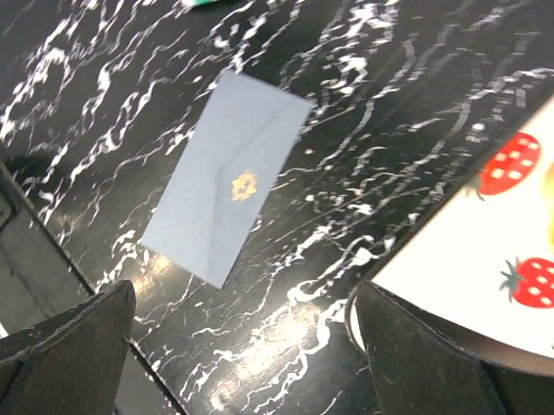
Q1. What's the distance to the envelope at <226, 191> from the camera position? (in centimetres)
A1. Its depth is about 41.6 cm.

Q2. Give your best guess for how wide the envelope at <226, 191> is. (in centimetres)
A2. Somewhere near 10.8 cm.

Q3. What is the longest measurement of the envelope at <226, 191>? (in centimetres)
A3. 22.1 cm end to end.

